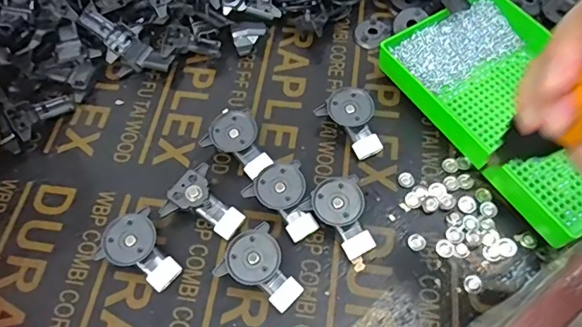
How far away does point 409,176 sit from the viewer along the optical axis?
0.427m

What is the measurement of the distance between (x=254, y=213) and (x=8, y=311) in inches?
8.60

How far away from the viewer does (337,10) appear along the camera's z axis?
528mm

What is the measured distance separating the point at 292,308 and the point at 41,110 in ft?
1.057

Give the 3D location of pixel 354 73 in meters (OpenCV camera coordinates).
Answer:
(0.068, -0.096, 0.493)

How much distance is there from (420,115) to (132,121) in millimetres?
292

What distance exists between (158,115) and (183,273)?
17.0 centimetres

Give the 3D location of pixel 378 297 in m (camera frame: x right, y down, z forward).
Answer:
(0.071, 0.110, 0.377)

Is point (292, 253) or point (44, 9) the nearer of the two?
point (292, 253)

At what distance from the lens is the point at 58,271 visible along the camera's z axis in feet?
1.303

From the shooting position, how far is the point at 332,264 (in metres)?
0.391

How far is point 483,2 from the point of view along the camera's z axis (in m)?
0.490

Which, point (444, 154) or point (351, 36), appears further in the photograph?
point (351, 36)

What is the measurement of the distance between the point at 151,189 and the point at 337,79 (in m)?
0.221

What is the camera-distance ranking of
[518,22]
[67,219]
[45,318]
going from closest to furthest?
[45,318], [67,219], [518,22]

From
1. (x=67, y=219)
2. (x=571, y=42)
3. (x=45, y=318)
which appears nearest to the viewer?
(x=571, y=42)

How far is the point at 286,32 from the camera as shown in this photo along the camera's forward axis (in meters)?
0.528

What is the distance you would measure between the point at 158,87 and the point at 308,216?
22.4cm

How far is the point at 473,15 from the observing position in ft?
1.589

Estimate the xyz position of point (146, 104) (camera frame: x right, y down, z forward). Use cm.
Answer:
(-15.2, -6.2, 48.1)

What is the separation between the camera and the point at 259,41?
515mm

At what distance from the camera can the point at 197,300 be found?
38.1 centimetres

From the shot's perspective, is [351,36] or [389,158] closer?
[389,158]
